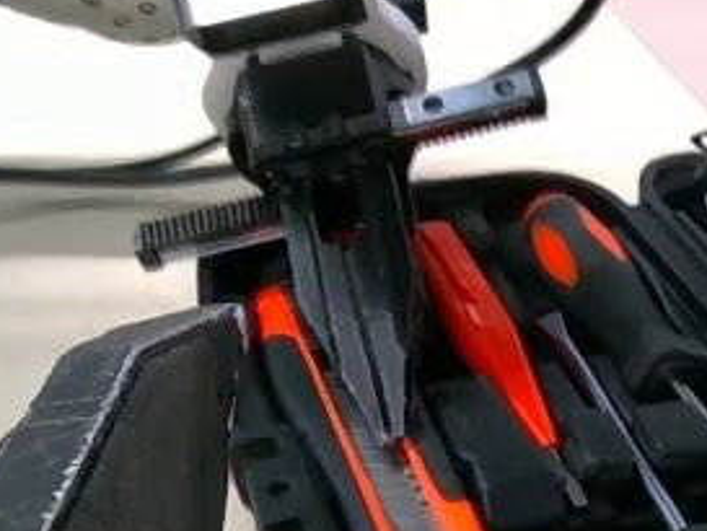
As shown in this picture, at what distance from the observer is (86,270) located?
350mm

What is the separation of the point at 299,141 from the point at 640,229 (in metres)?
0.13

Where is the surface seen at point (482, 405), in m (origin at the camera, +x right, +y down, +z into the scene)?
(0.034, 0.037, 0.267)

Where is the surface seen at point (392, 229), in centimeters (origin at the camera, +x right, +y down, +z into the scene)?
(1.1, -0.9, 26.8)

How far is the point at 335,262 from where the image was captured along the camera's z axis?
271 millimetres

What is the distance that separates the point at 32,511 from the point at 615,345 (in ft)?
0.80

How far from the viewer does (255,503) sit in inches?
9.39

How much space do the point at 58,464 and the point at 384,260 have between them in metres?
0.20

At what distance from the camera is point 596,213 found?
0.35m

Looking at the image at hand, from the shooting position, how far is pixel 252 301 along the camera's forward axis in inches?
11.95

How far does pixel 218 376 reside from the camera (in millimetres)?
97

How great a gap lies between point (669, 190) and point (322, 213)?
0.465 feet

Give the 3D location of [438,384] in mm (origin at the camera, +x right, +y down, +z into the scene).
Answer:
(24, 32, 276)

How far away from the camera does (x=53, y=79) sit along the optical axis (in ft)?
1.54

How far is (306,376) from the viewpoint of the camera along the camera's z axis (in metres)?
0.27

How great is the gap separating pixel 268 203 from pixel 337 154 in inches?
1.44

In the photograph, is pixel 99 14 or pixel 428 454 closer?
pixel 428 454

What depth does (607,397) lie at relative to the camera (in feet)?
0.89
